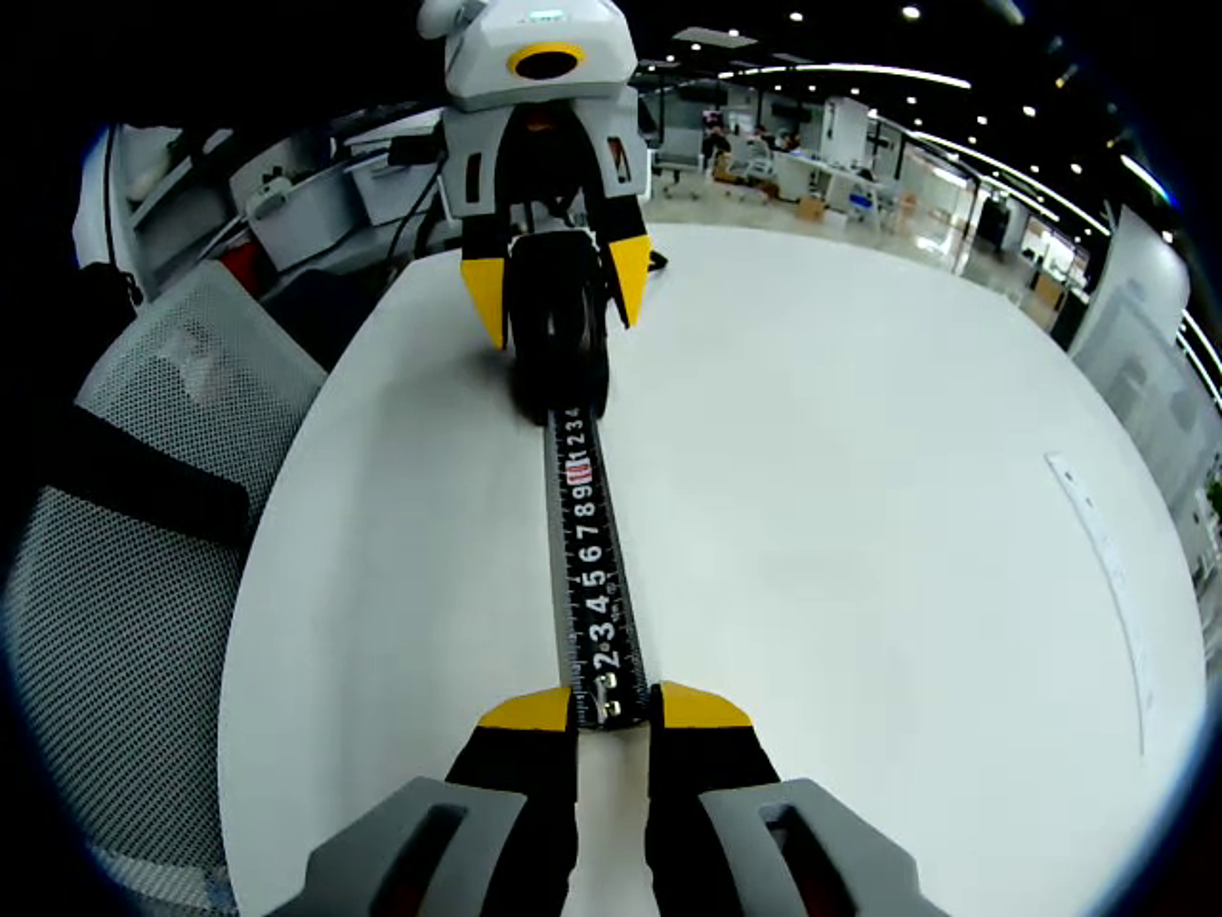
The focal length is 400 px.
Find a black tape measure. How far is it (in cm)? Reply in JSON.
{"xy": [596, 606], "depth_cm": 13.3}
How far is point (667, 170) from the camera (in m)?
3.249
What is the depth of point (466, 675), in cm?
12.9
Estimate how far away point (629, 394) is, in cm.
21.8
